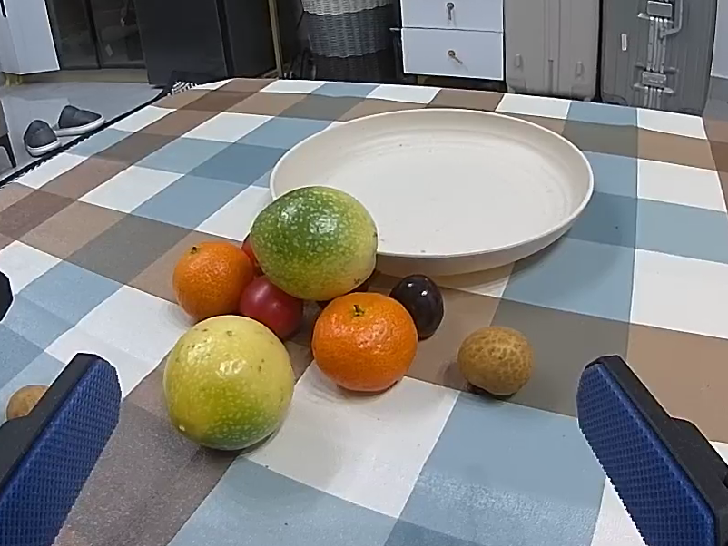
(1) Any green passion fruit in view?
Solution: yes
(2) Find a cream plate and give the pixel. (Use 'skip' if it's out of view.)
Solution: x=514, y=160
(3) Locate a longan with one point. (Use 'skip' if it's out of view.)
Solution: x=493, y=360
